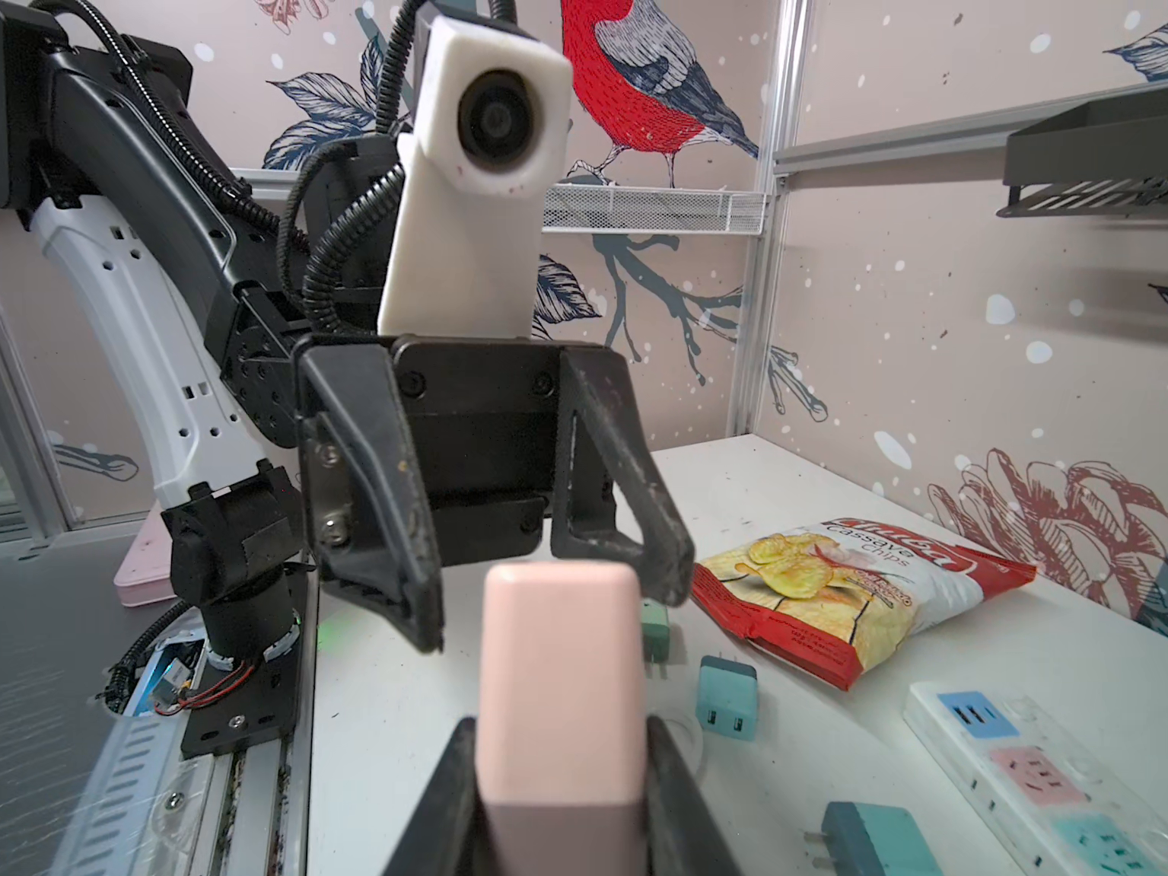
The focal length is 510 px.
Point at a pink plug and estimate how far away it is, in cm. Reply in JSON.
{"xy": [559, 721], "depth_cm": 7.6}
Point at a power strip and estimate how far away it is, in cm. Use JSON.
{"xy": [1102, 858], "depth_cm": 26.8}
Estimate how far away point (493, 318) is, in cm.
16.8
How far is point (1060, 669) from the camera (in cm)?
42.2
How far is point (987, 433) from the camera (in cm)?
61.3
